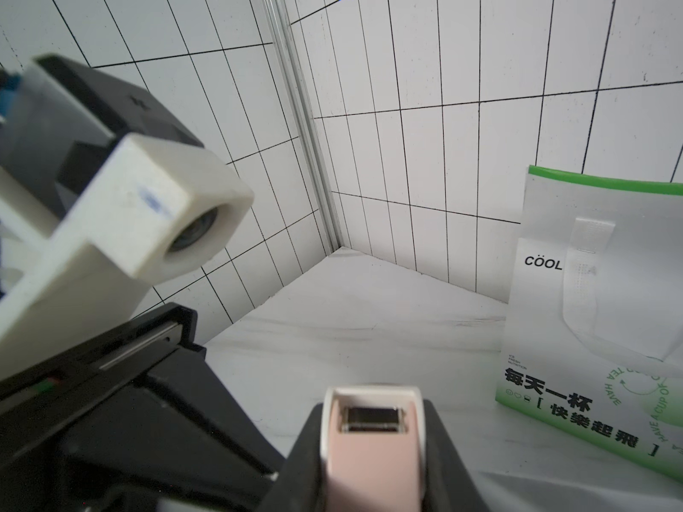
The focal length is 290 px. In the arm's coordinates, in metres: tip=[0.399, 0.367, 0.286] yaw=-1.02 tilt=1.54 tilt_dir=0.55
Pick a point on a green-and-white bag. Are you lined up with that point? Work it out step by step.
Green-and-white bag: pixel (637, 310)
Where the gripper would land if it went straight down: (372, 419)
Error right in the image ≈ 0.209 m
Error up in the image ≈ 0.131 m
Image right, in the arm's axes = (cos(yaw), sin(yaw)) = (cos(-1.02), sin(-1.02)) = (0.523, -0.852)
Image up, in the arm's axes = (-sin(yaw), cos(yaw)) = (0.852, 0.523)
Move = error right × image right + error up × image up = 0.209 × (0.523, -0.852) + 0.131 × (0.852, 0.523) = (0.221, -0.110) m
Target = tip + move = (0.399, 0.367) + (0.221, -0.110) = (0.620, 0.257) m
Length of the move = √(0.221² + (-0.110)²) = 0.247 m
Lined up (within 0.02 m)? 0.247 ≥ 0.02, so no
